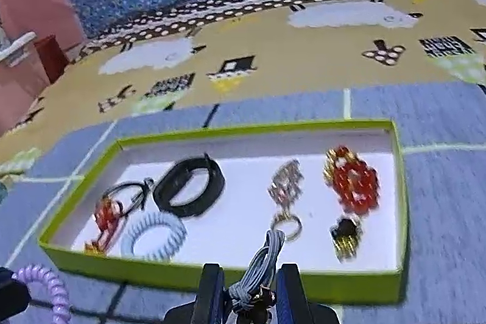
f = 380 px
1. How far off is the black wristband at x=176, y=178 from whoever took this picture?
Maybe 13.0 inches.
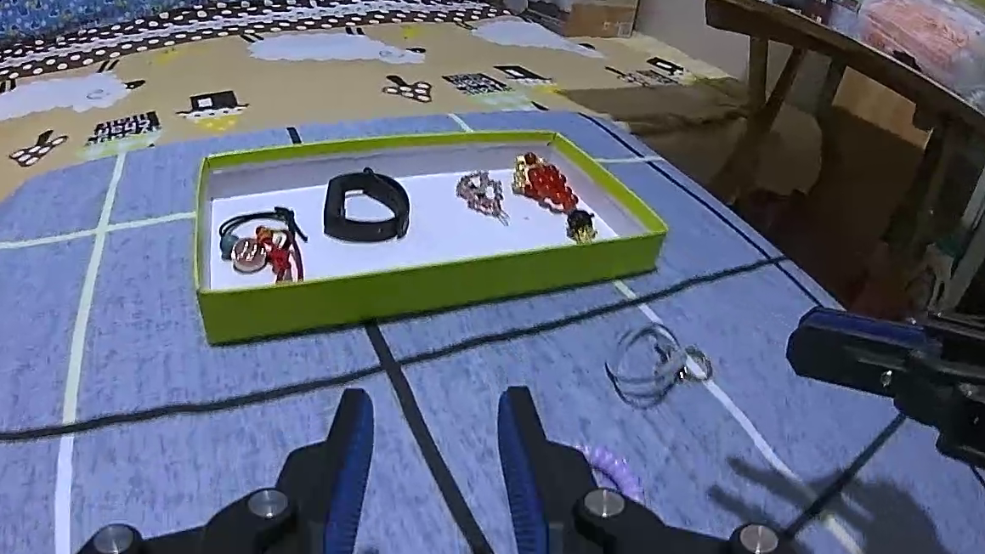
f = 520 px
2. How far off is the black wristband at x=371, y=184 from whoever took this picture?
Maybe 13.9 inches.
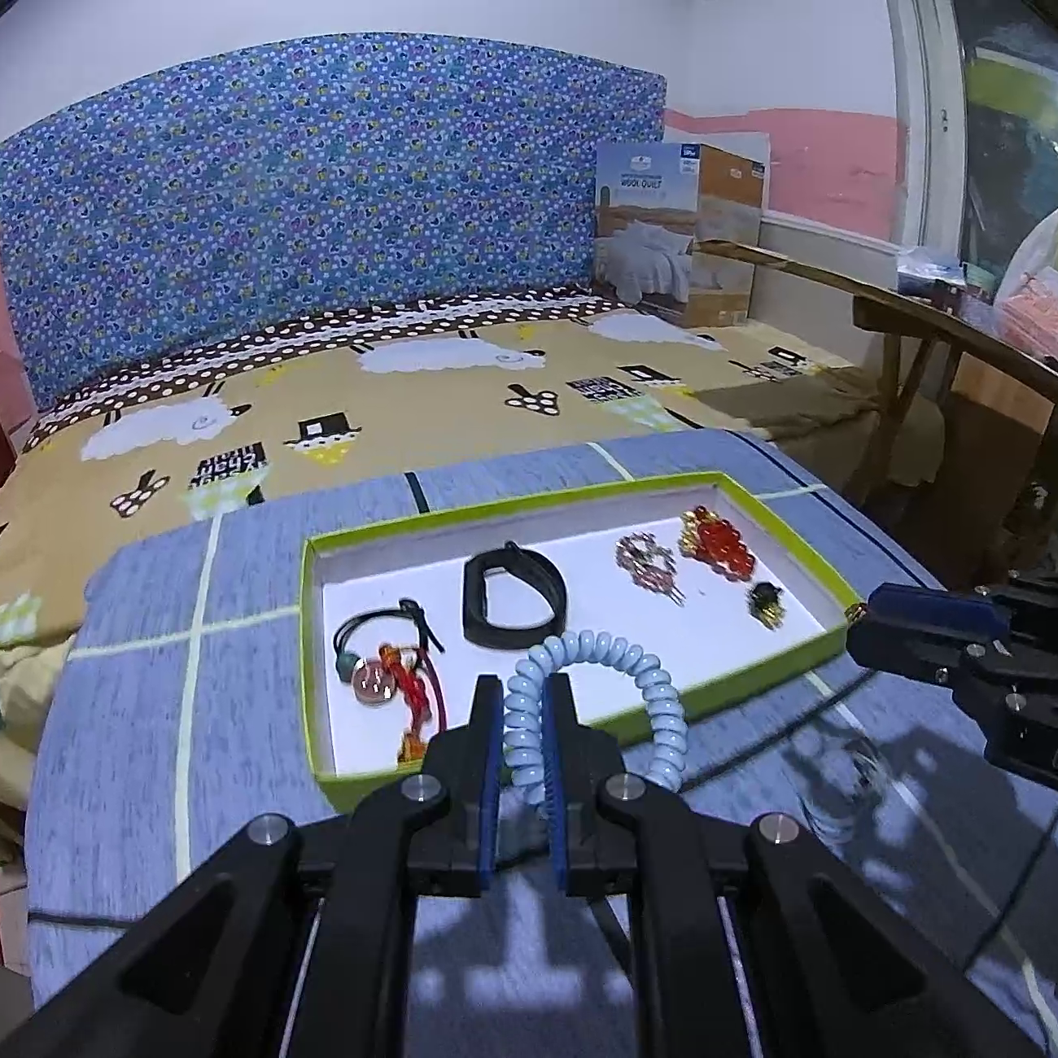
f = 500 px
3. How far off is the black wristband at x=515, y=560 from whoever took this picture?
Maybe 11.0 inches.
